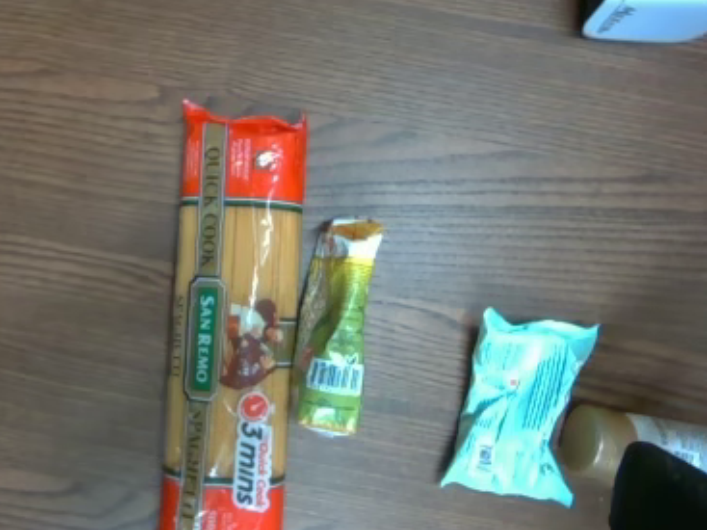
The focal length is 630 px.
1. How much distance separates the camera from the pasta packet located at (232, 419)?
39.4 cm
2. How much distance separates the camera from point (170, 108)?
43.3 cm
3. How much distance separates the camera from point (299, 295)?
42.6 cm
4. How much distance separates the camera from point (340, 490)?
44.2 cm
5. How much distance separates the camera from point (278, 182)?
40.8 cm
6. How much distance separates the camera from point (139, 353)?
42.4 cm
